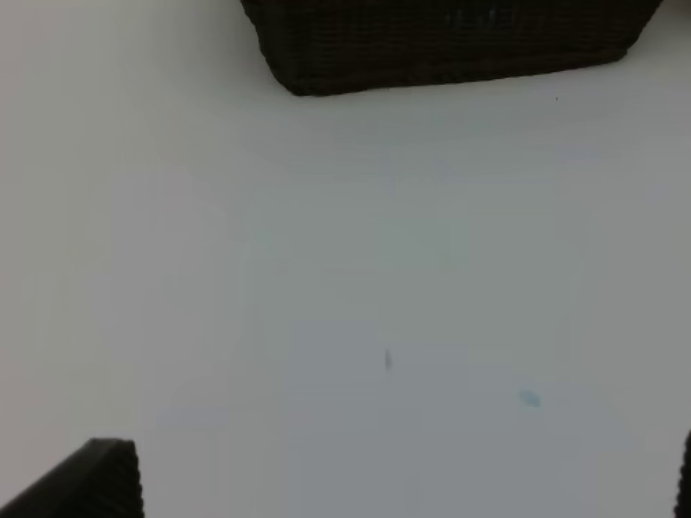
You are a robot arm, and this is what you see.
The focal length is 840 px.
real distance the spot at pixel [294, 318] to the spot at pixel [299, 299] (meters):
0.012
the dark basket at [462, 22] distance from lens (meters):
0.463
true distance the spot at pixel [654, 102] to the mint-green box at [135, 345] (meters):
Not visible
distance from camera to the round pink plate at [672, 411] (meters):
Not found
